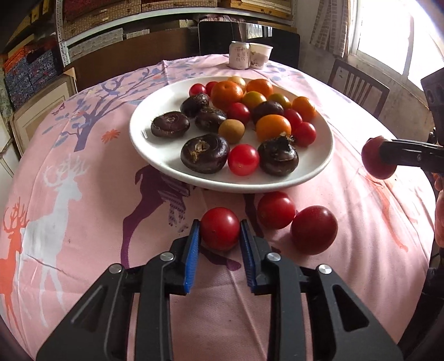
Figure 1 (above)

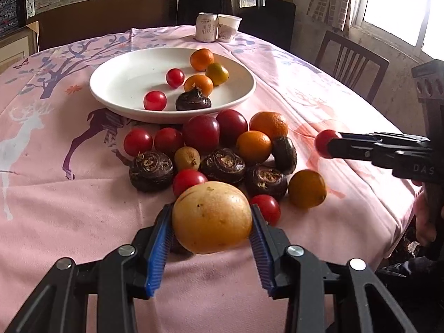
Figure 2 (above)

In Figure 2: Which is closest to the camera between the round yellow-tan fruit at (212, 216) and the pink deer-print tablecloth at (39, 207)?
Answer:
round yellow-tan fruit
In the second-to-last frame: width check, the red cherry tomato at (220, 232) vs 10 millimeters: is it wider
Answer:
yes
